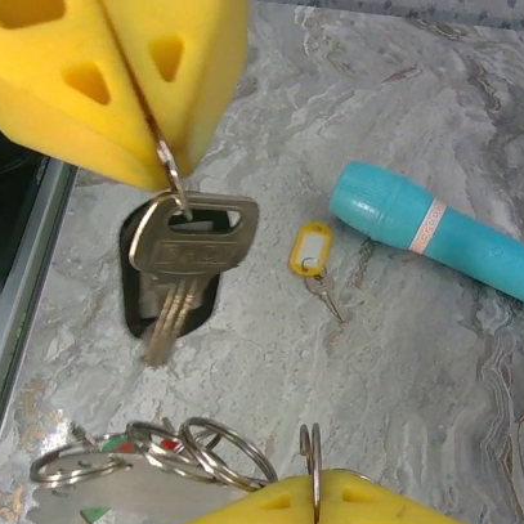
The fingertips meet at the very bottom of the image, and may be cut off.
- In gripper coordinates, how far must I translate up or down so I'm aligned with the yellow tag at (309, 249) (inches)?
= down: 1.3
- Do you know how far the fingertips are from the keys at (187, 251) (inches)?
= 2.1
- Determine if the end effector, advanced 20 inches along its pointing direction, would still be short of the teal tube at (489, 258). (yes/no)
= no
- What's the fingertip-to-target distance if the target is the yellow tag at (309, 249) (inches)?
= 9.7
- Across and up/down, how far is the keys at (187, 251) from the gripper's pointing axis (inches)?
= left: 0.9, up: 1.6
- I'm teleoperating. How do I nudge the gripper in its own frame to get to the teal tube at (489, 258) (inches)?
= right: 4.4, down: 1.3, forward: 8.9
